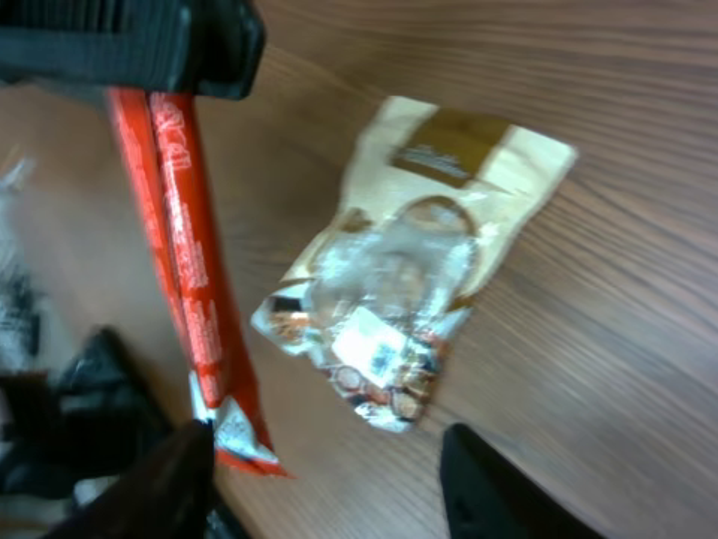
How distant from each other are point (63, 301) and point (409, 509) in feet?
1.78

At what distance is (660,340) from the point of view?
27.9 centimetres

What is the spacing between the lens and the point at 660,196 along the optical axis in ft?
0.96

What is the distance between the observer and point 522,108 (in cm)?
34.6

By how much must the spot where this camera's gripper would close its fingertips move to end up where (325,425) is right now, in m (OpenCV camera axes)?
(-0.021, 0.089, 0.287)

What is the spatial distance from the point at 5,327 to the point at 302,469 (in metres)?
3.08

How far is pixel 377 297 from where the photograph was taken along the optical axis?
353mm

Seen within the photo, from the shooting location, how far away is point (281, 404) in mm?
408

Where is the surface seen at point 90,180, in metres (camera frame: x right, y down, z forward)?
(-0.377, -0.125, 0.657)

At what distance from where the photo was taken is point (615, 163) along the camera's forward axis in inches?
12.14

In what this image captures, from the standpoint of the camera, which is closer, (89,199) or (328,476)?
(328,476)

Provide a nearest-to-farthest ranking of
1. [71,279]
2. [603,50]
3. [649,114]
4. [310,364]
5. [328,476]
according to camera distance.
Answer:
[649,114] → [603,50] → [328,476] → [310,364] → [71,279]

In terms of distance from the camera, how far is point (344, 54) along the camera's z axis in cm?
44.5

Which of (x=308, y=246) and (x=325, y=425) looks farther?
(x=308, y=246)

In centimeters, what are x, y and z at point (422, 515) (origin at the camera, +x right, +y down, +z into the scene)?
(4.2, 16.5, 32.7)

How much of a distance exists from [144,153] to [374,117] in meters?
0.33

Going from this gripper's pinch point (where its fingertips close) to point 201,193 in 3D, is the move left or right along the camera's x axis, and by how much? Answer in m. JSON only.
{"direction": "left", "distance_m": 0.030}

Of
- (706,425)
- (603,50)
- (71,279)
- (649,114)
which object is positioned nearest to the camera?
(706,425)

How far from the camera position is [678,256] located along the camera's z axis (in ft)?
0.93

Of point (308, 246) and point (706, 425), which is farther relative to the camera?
point (308, 246)

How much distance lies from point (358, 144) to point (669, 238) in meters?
0.24

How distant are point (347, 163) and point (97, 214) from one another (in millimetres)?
398

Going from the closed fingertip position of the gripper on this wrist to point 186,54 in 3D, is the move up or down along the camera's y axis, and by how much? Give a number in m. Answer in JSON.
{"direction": "up", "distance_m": 0.073}

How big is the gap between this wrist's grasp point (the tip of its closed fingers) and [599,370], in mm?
246

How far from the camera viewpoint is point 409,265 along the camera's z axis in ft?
1.13

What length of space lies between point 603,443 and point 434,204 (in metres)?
0.18

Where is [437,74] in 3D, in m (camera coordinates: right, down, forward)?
(0.062, -0.155, 0.389)
